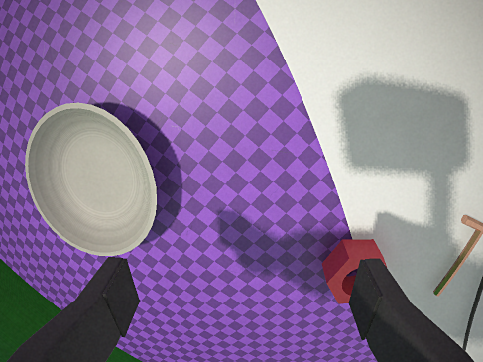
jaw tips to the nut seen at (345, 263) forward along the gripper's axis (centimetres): 5.2
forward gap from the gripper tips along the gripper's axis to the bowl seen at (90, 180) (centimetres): 7.5
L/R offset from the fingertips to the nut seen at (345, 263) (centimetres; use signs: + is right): 5.9
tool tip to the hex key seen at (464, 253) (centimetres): 18.2
